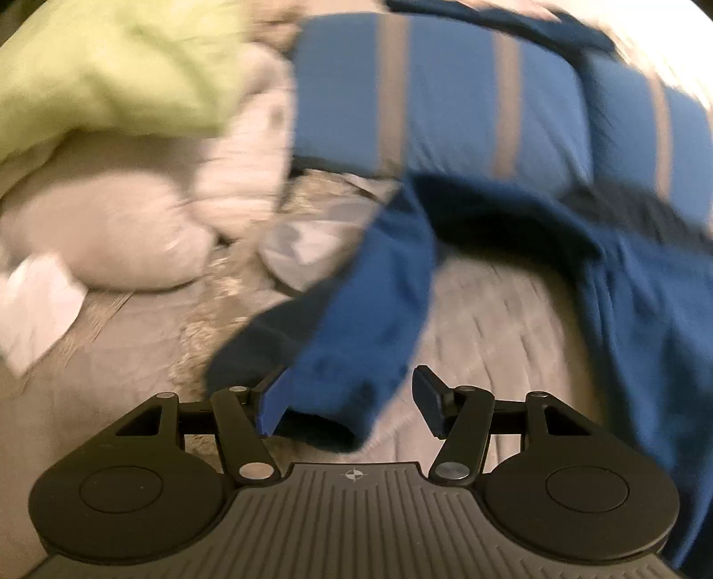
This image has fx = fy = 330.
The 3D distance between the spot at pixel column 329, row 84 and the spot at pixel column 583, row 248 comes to 417 millimetres.
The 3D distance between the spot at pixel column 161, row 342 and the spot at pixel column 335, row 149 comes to 380 millimetres.
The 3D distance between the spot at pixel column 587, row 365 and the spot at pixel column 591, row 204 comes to 277 millimetres.
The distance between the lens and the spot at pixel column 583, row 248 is 266 millimetres.
